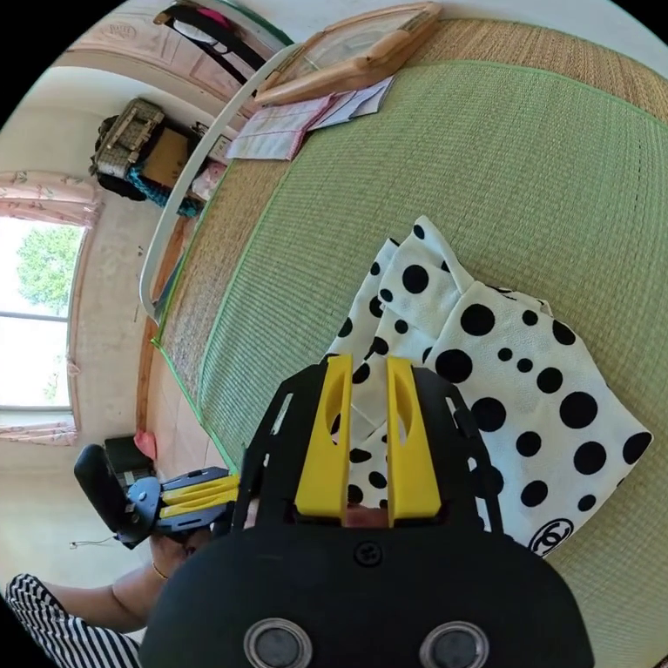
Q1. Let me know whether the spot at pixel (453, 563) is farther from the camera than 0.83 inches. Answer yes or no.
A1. yes

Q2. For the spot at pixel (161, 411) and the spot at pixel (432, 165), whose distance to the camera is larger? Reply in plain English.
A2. The spot at pixel (161, 411) is further.

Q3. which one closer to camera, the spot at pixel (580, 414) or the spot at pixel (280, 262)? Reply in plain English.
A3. The spot at pixel (580, 414), I think.

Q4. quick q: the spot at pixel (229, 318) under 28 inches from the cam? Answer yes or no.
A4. yes

